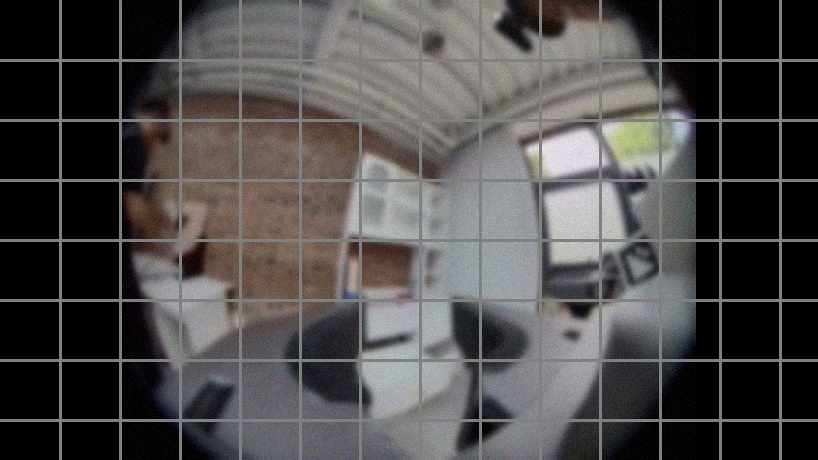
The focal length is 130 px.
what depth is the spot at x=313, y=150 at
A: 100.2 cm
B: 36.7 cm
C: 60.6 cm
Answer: A
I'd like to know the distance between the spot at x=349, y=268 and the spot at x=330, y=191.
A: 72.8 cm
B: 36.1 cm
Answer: A
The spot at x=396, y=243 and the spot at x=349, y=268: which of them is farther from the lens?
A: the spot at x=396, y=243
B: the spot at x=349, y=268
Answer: A
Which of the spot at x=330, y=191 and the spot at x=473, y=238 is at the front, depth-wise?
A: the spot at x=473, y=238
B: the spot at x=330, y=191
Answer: B
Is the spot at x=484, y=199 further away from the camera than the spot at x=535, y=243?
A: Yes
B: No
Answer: A
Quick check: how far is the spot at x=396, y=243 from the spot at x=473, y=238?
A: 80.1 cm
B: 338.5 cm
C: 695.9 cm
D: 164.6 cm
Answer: A
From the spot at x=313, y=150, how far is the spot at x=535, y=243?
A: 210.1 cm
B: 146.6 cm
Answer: A
